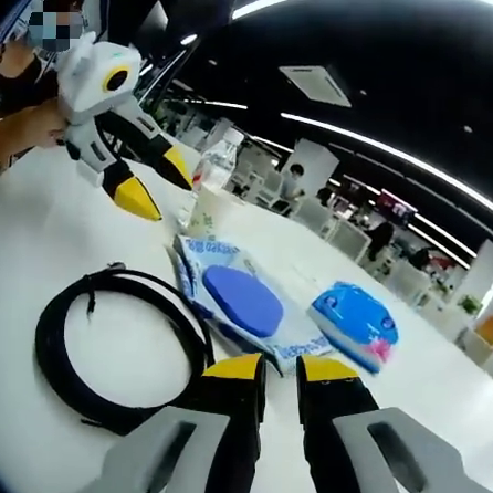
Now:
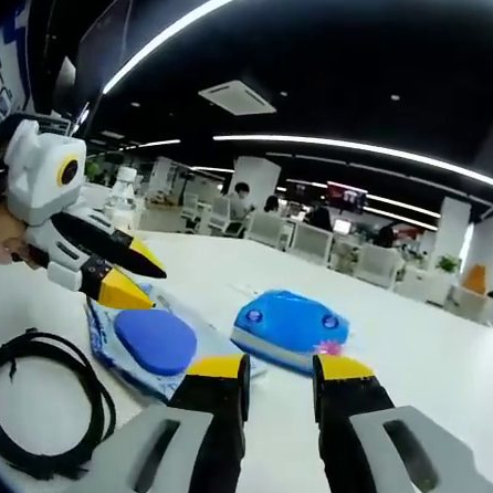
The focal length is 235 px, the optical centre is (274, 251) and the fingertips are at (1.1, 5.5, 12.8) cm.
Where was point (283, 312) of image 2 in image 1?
[354, 304]
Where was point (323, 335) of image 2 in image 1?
[379, 333]
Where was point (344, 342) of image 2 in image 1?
[394, 343]
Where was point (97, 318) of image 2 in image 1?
[190, 268]
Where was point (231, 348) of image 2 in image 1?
[310, 326]
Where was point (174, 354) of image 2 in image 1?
[263, 317]
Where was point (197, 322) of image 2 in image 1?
[281, 293]
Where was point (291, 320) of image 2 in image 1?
[359, 313]
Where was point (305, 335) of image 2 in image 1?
[367, 330]
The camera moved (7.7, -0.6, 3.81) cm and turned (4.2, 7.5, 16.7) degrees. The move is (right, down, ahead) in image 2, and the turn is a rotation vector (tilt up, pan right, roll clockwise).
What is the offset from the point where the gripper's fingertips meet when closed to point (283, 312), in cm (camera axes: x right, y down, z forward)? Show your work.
Same point in image 1: (354, 304)
Lens distortion: too large to triangulate
Estimated depth ~ 27.1 cm
Right of the camera ~ 1.0 cm
Down from the camera ~ 7.2 cm
From the fingertips = (right, down, depth) - fingertips = (1.0, 7.2, 27.1) - (1.1, 5.5, 12.8) = (-0.1, 1.7, 14.3) cm
Between the fingers? no
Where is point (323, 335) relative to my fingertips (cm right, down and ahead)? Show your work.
Same point in image 1: (379, 333)
Lens distortion: too large to triangulate
Estimated depth ~ 25.6 cm
Right of the camera ~ 5.6 cm
Down from the camera ~ 9.7 cm
From the fingertips = (right, down, depth) - fingertips = (5.6, 9.7, 25.6) - (1.1, 5.5, 12.8) = (4.5, 4.2, 12.8) cm
Between the fingers? no
